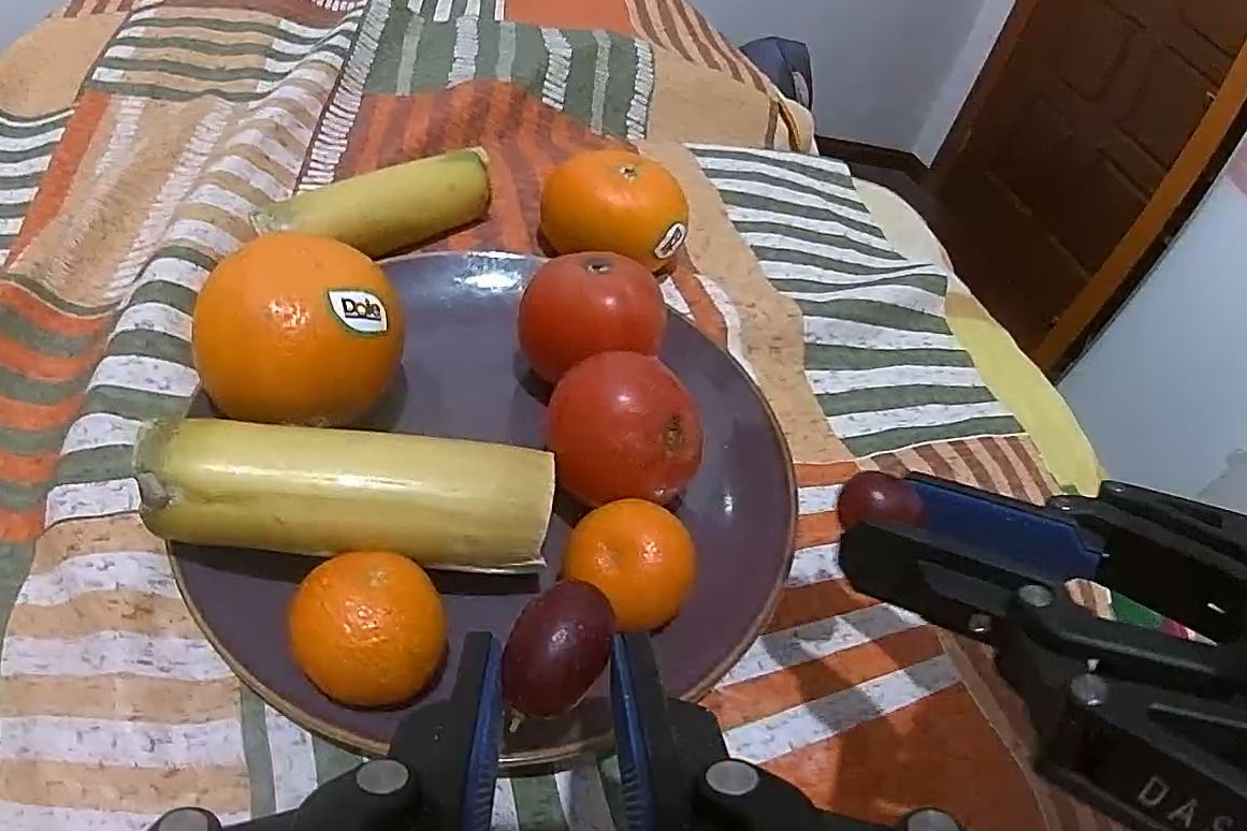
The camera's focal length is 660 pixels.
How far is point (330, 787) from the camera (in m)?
0.073
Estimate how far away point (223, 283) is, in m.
0.164
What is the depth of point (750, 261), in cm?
29.6
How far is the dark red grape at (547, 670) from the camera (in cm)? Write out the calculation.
Physical size ~ 2.7 cm
Edges: (524, 716), (590, 586)
Apparent size = sqrt((590 - 524)**2 + (716 - 586)**2) = 146 px
Depth = focal length * physical size / apparent size = 660 * 2.7 / 146 = 12.2 cm
